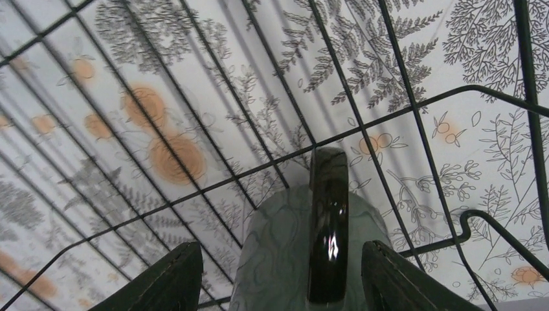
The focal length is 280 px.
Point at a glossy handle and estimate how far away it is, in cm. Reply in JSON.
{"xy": [328, 178], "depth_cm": 11.0}
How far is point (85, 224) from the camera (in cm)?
23.7
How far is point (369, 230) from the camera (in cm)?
14.5
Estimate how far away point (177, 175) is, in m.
0.202
